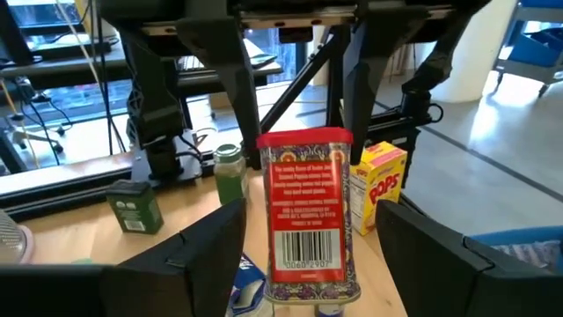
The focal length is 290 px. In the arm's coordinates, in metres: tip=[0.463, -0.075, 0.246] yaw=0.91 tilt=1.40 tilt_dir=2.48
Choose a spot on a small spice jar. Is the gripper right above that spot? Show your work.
Small spice jar: pixel (230, 170)
Where the gripper would land: (309, 275)
Error right in the picture ≈ -0.098 m
Error up in the picture ≈ 0.290 m
Picture right, in the arm's axes = (cos(yaw), sin(yaw)) = (cos(0.91), sin(0.91)) = (0.614, 0.790)
Picture up, in the arm's axes = (-sin(yaw), cos(yaw)) = (-0.790, 0.614)
Move = error right * picture right + error up * picture up = -0.098 * (0.614, 0.790) + 0.290 * (-0.790, 0.614) = (-0.289, 0.101) m
Goal = tip + move = (0.463, -0.075) + (-0.289, 0.101) = (0.174, 0.026) m
Length of the move = sqrt((-0.289)^2 + 0.101^2) = 0.306 m
Lined up (within 0.02 m)? 0.306 >= 0.02, so no
